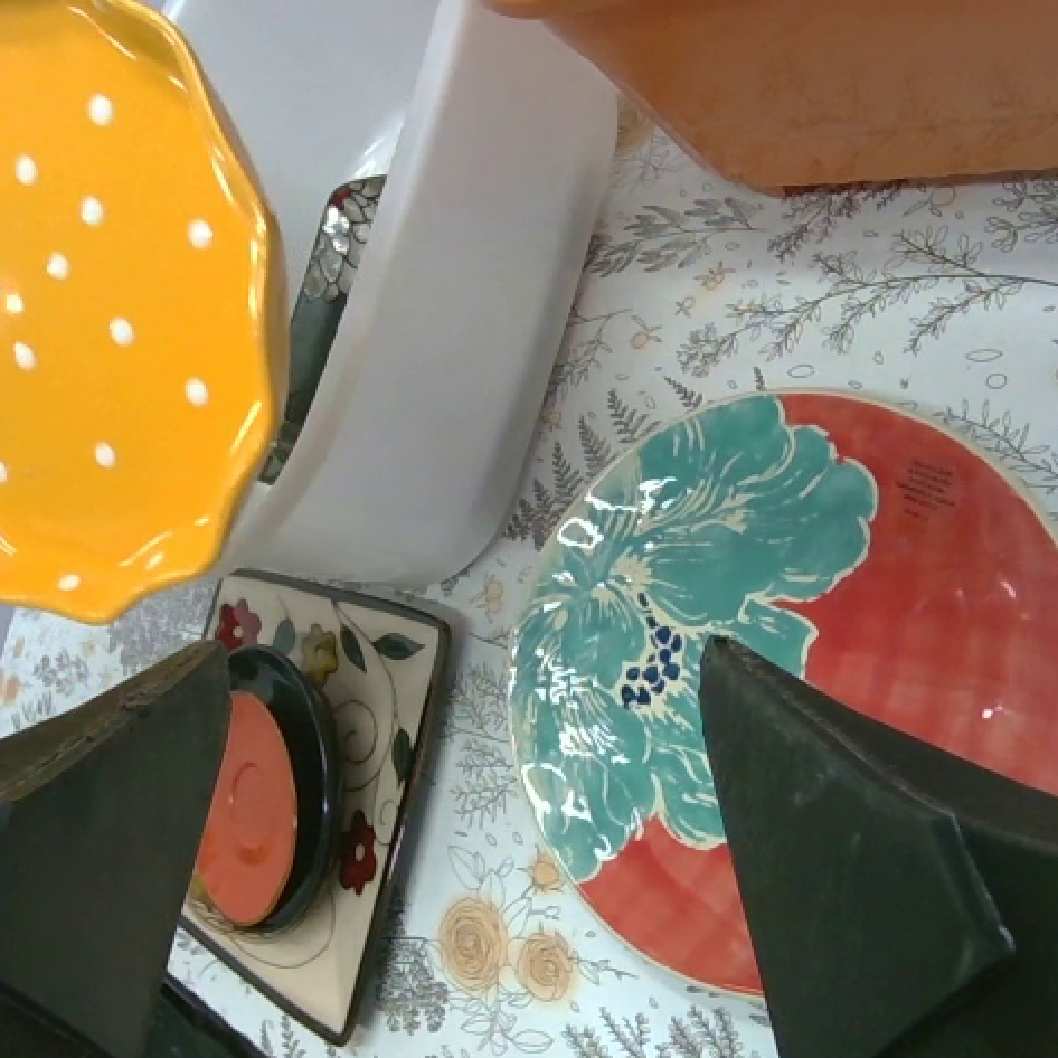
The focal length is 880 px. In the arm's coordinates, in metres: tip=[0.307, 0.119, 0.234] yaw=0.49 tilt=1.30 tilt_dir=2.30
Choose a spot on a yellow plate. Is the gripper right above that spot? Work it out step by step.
Yellow plate: at (21, 168)
Where the gripper would land: (876, 758)
Error right in the picture ≈ -0.141 m
Error up in the picture ≈ 0.160 m
Picture right, in the arm's axes = (cos(yaw), sin(yaw)) = (cos(0.49), sin(0.49)) = (0.882, 0.471)
Picture up, in the arm's axes = (-sin(yaw), cos(yaw)) = (-0.471, 0.882)
Move = error right × picture right + error up × picture up = -0.141 × (0.882, 0.471) + 0.160 × (-0.471, 0.882) = (-0.200, 0.075) m
New position = tip + move = (0.307, 0.119) + (-0.200, 0.075) = (0.107, 0.194) m
Length of the move = √((-0.200)² + 0.075²) = 0.214 m
Lined up (within 0.02 m)? 0.214 ≥ 0.02, so no
